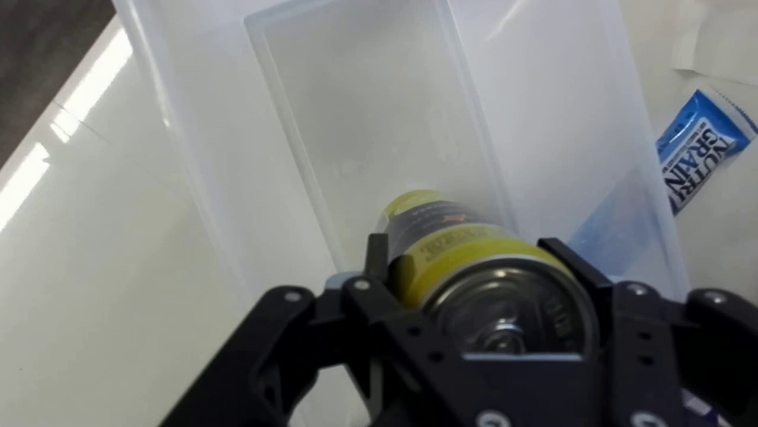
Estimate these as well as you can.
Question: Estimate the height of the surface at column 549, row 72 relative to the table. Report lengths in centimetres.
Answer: 0 cm

